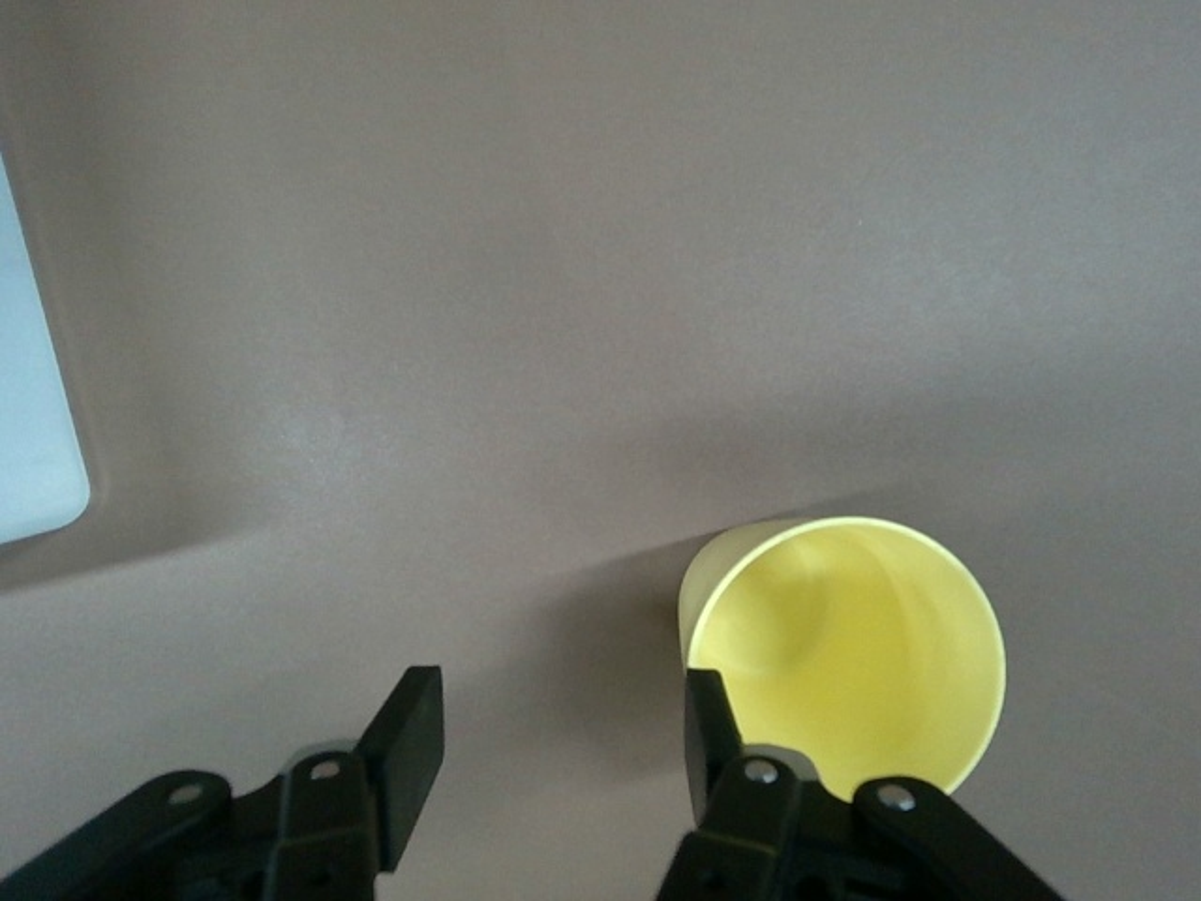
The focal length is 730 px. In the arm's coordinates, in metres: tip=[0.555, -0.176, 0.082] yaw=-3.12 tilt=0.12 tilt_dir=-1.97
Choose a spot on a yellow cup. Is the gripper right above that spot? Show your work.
Yellow cup: pixel (849, 633)
Spot straight below the gripper: (565, 645)
Error right in the picture ≈ 0.094 m
Error up in the picture ≈ 0.005 m
Picture right, in the arm's axes = (cos(yaw), sin(yaw)) = (cos(-3.12), sin(-3.12)) = (-1.000, -0.022)
Picture up, in the arm's axes = (-sin(yaw), cos(yaw)) = (0.022, -1.000)
Move = error right * picture right + error up * picture up = 0.094 * (-1.000, -0.022) + 0.005 * (0.022, -1.000) = (-0.094, -0.007) m
Target = tip + move = (0.555, -0.176) + (-0.094, -0.007) = (0.461, -0.183) m
Length of the move = sqrt((-0.094)^2 + (-0.007)^2) = 0.094 m
Lined up (within 0.02 m)? 0.094 >= 0.02, so no
